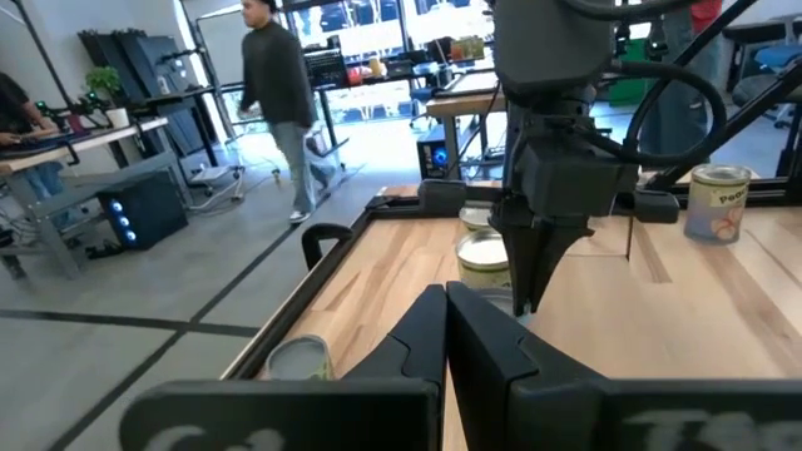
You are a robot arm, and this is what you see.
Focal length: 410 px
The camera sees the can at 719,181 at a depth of 54.3 cm.
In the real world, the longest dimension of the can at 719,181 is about 11.1 cm.
